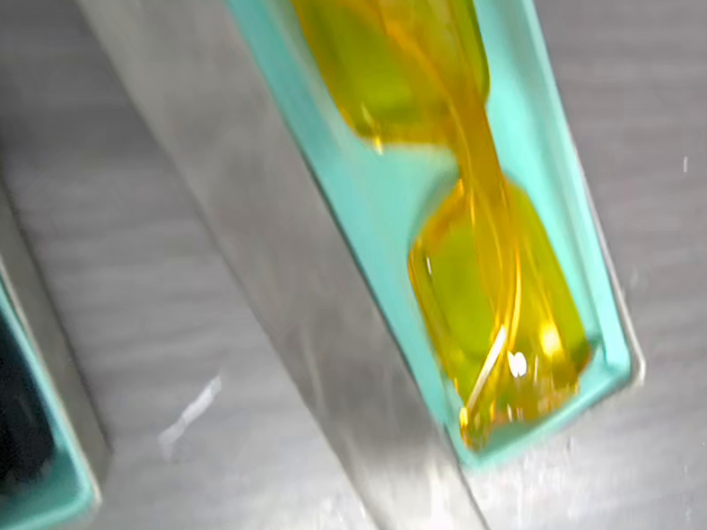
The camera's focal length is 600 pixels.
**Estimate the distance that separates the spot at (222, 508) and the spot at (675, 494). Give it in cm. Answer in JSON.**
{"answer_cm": 15.8}

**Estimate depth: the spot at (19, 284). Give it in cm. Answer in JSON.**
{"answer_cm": 15.9}

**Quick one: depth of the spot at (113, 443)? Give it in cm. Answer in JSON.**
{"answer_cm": 18.0}

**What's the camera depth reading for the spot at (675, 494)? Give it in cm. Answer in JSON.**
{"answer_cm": 20.5}

